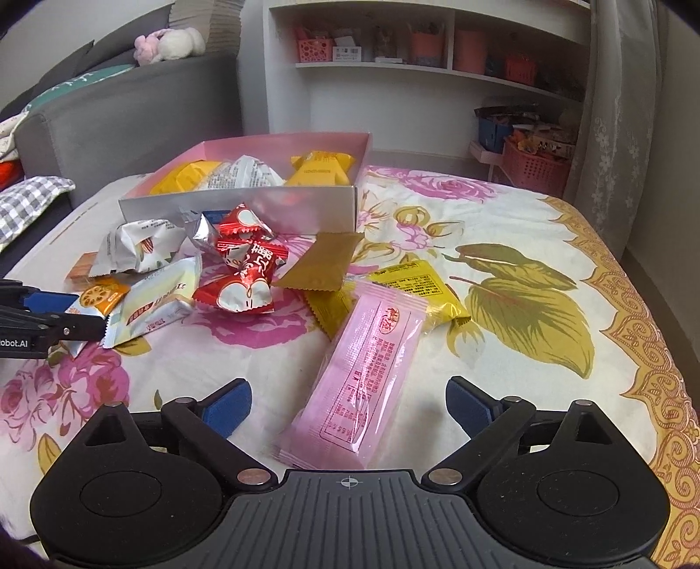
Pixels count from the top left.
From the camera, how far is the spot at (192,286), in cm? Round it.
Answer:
That's 20 centimeters.
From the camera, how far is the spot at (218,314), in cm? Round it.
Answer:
That's 20 centimeters.
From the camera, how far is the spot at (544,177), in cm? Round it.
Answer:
That's 74 centimeters.
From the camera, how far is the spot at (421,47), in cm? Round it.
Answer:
That's 78 centimeters.
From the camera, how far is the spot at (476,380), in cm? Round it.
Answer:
That's 17 centimeters.
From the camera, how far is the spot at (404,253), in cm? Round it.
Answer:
That's 26 centimeters.
